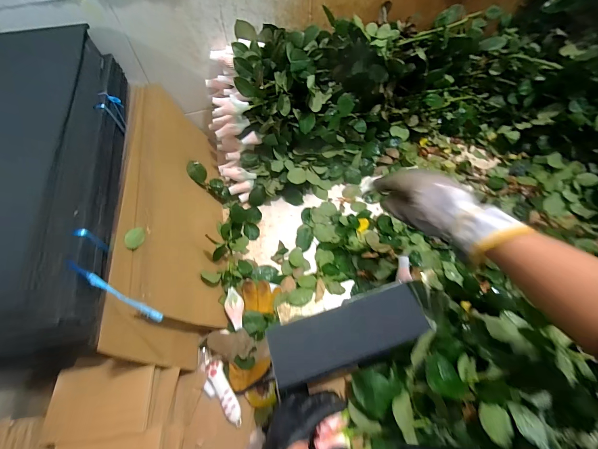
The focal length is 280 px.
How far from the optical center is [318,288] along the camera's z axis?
1.891ft

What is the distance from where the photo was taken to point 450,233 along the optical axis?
1.231 ft

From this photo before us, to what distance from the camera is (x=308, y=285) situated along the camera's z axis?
0.599m

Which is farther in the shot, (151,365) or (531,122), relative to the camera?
(531,122)

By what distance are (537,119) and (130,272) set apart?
976mm

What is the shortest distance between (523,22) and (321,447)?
1.113 meters

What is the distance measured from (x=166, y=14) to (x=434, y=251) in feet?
2.487

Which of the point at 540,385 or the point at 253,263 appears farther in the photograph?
the point at 253,263

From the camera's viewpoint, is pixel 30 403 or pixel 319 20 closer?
pixel 30 403

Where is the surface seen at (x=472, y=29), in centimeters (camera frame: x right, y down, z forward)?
(44.9, -50.4, 72.2)

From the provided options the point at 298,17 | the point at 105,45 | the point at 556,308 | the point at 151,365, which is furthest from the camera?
the point at 298,17

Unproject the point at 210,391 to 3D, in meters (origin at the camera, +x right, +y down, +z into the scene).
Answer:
(-0.158, 0.298, 0.498)

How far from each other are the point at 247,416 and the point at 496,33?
1.156m

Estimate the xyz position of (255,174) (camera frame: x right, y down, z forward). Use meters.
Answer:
(-0.112, -0.129, 0.718)

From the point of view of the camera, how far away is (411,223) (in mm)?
412

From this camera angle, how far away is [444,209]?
375mm

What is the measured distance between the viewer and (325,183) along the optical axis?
2.492 feet

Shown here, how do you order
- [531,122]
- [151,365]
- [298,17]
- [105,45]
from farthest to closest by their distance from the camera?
1. [531,122]
2. [298,17]
3. [105,45]
4. [151,365]

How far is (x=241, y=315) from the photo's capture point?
0.549 m

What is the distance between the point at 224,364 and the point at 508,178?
80.9cm

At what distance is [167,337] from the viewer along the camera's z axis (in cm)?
45.0

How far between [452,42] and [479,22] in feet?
0.282

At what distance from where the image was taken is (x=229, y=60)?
2.065 feet
